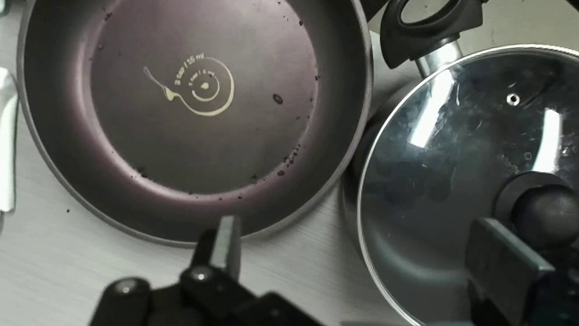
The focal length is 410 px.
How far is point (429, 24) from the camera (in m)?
0.323
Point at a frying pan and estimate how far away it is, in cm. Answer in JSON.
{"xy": [200, 151], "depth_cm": 44.1}
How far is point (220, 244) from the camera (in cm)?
13.2
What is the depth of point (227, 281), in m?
0.111
